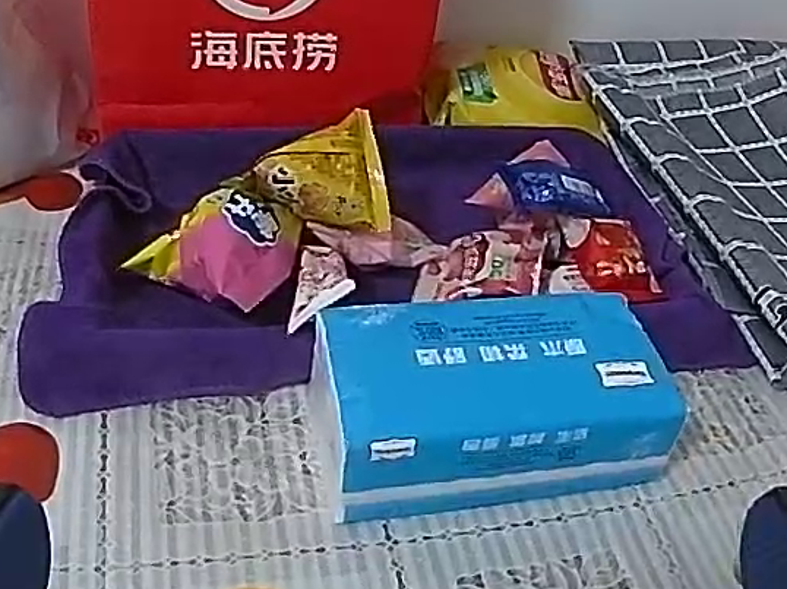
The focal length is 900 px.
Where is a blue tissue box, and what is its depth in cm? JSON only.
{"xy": [496, 402], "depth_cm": 37.0}
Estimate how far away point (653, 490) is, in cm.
41.1
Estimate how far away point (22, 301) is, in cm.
47.7
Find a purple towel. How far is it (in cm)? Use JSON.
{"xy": [149, 341], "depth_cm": 41.2}
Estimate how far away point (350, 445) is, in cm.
34.9
